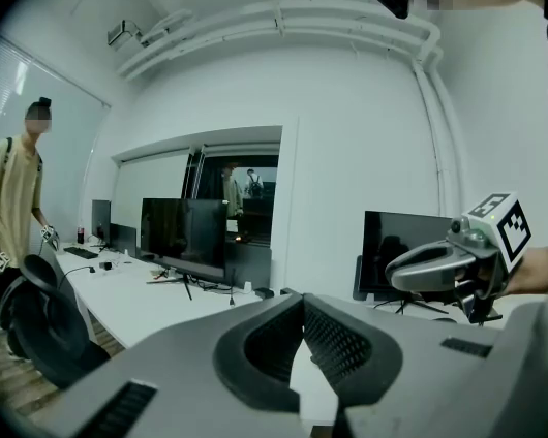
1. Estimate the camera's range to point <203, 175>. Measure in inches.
51.4 in, roughly.
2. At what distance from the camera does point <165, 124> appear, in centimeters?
Depth: 122.4 cm.
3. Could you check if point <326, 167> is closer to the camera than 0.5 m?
No.
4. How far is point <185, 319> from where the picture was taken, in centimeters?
Roughly 49.7 cm from the viewpoint.
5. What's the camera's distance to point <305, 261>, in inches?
The camera is 33.7 in from point <305, 261>.
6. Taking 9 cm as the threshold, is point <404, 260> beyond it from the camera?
Yes.
